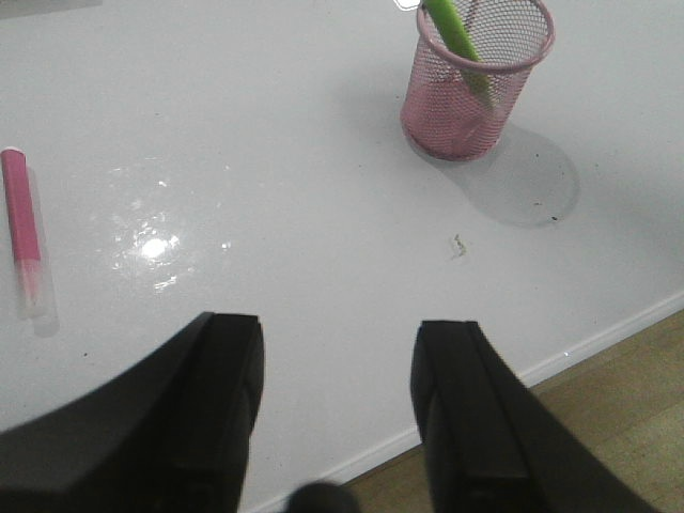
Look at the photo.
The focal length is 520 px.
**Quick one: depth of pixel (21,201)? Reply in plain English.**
The camera is 35.8 cm from pixel (21,201).

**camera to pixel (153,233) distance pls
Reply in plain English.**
I'd say 36.5 cm.

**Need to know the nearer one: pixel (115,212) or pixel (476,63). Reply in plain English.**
The nearer one is pixel (476,63).

